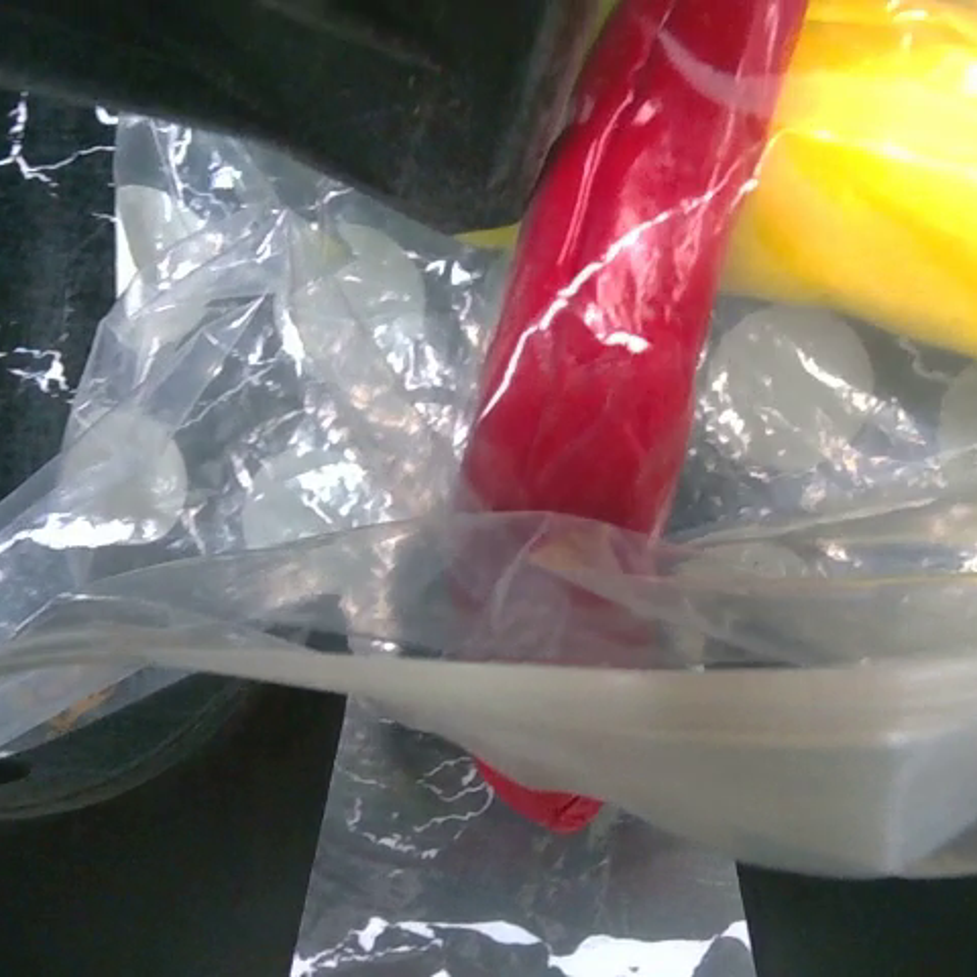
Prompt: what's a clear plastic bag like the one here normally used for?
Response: holding or storing things

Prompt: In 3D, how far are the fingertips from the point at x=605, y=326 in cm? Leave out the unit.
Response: 6.5

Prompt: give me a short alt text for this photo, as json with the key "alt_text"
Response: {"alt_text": "close-up of a long red item and a yellow item with clear crinkly plastic bags on a dark surface"}

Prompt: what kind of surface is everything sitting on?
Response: it looks like a plain dark, nearly black surface.

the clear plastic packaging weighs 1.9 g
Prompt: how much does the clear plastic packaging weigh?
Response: the clear plastic packaging weighs 1.9 g.

